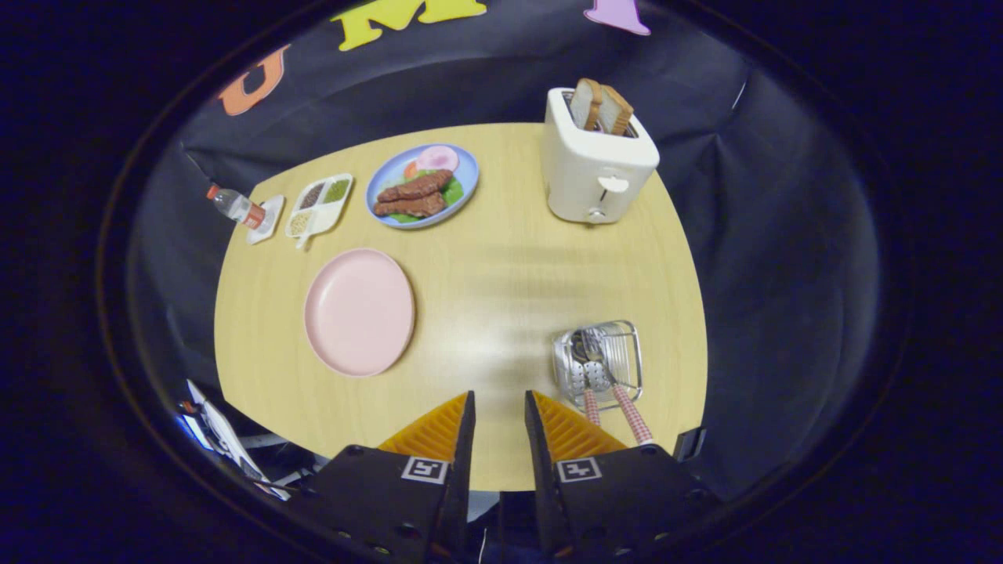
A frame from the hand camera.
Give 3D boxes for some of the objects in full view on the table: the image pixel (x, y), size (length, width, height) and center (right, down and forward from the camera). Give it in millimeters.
1. pink plate: [359, 314], [223, 205, 26], [-227, 49, 342] mm

